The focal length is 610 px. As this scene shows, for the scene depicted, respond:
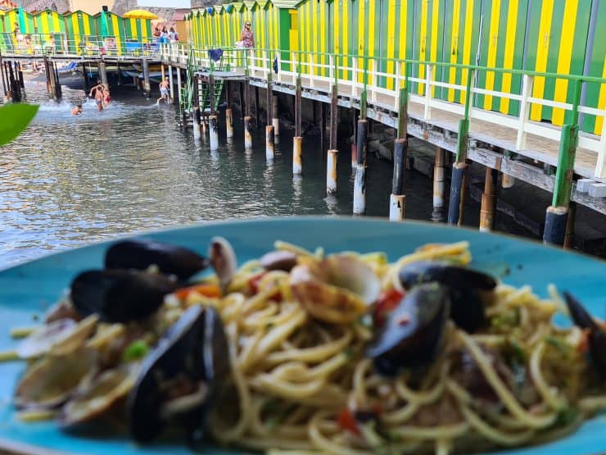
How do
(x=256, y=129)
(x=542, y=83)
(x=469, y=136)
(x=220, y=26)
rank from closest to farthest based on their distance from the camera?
1. (x=469, y=136)
2. (x=542, y=83)
3. (x=256, y=129)
4. (x=220, y=26)

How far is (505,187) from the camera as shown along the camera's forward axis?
48.7ft

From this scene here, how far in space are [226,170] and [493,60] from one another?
10.4m

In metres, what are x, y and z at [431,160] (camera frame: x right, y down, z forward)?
(4.29, -2.23, 19.93)

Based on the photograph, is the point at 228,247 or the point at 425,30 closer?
the point at 228,247

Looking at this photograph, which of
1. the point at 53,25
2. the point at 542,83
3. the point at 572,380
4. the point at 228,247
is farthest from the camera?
the point at 53,25

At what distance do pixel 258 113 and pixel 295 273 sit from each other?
3237cm

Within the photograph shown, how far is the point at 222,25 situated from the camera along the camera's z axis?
42.1m

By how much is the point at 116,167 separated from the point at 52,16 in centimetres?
3549

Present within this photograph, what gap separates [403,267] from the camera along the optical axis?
7.30ft

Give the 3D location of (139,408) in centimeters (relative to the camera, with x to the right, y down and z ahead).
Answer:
(-40, 44, 151)

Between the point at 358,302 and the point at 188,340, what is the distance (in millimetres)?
533

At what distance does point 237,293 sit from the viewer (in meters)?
2.20

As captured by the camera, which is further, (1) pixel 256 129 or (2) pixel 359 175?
(1) pixel 256 129

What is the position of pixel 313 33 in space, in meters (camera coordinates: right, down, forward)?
(0.50, -9.23, 28.91)

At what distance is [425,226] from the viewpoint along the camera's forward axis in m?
2.57

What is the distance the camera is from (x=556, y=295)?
215cm

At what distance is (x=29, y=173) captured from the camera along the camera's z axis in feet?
71.6

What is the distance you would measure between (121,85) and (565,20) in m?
48.1

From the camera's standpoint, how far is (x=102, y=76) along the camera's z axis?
42.8 meters

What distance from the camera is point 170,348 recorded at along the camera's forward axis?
1.67 meters

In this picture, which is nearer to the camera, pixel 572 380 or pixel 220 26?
pixel 572 380

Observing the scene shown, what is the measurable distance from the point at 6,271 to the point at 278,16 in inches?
1227
